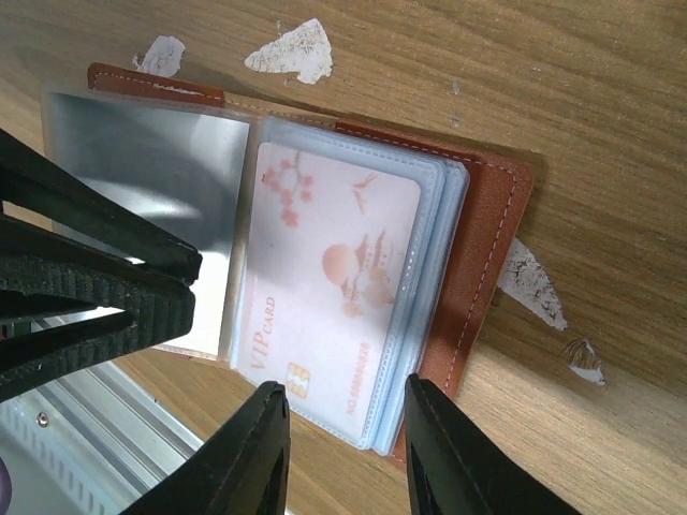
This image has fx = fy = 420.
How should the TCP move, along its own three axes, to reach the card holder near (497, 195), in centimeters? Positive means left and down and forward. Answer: [-4, -4, 3]
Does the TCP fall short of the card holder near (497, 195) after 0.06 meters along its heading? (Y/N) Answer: N
